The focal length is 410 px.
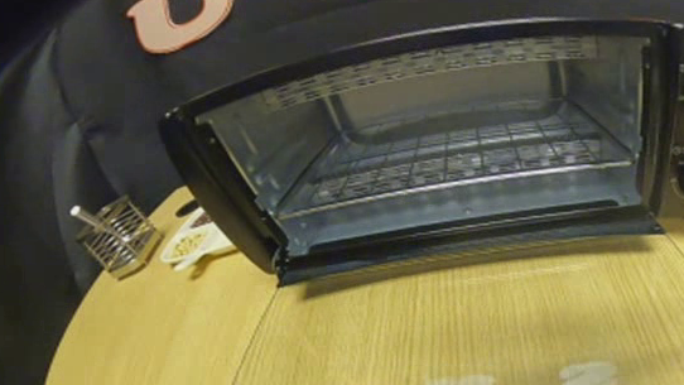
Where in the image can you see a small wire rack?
(115, 234)

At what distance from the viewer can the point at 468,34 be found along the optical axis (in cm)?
21.2

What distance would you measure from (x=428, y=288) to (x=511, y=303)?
0.063 metres

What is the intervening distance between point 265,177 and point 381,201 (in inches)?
3.98

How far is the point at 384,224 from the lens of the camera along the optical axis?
0.330 m

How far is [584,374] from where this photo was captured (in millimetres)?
167

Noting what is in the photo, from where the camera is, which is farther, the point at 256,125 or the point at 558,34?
the point at 256,125

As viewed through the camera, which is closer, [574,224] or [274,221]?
[574,224]

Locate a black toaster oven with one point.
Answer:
[471, 136]

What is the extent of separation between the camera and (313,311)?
30.7 cm

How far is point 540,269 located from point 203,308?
0.317m

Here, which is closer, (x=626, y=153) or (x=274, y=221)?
(x=626, y=153)

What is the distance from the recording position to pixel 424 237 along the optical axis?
0.954 ft

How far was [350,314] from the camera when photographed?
0.286 m

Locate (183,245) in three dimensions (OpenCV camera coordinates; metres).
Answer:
(-0.233, 0.067, 0.563)

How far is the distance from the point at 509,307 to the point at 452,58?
18.2cm

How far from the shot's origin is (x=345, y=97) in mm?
478

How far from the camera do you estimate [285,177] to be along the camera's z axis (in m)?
0.375

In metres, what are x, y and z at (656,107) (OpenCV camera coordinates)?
(0.165, -0.067, 0.181)
